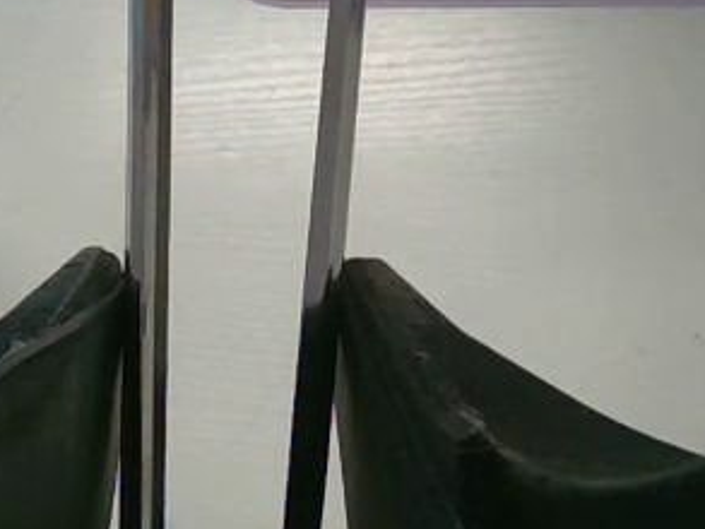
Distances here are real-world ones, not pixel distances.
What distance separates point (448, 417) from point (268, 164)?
Approximately 269 millimeters.
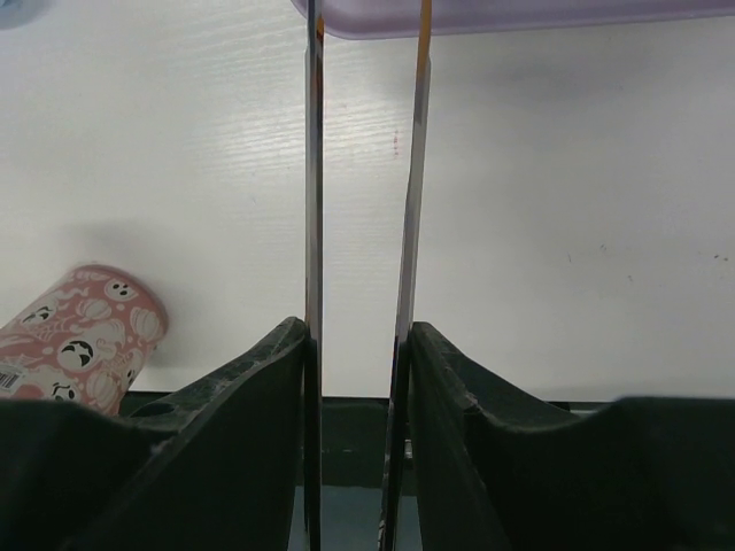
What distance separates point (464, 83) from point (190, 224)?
Approximately 190 millimeters.
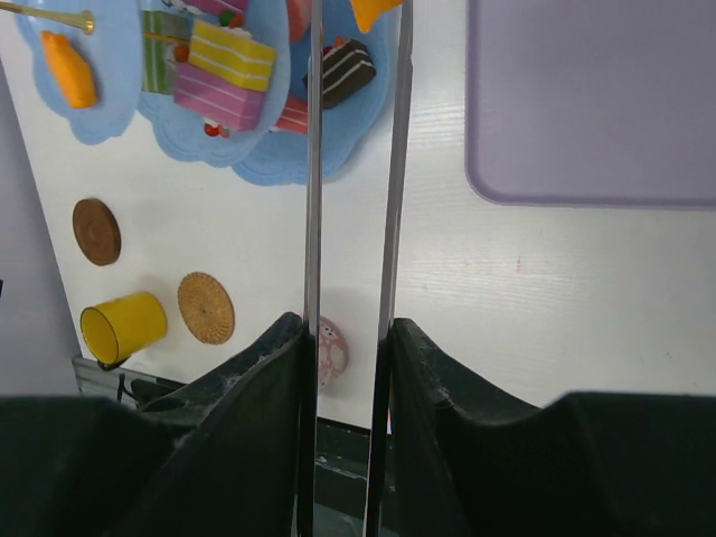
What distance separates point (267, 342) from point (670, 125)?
Approximately 339 millimeters.
